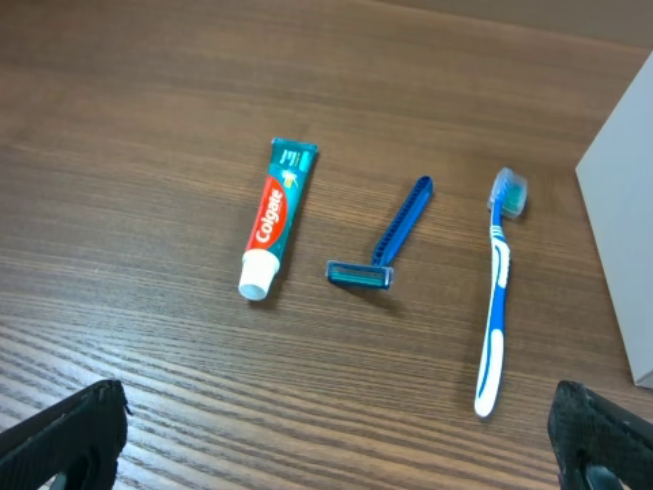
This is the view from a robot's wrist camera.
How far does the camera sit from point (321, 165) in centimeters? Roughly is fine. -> Approx. 34cm
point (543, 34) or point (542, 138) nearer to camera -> Point (542, 138)
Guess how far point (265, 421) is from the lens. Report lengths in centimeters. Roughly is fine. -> Approx. 21cm
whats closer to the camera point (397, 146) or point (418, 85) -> Point (397, 146)
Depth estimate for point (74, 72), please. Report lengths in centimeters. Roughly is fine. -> Approx. 39cm
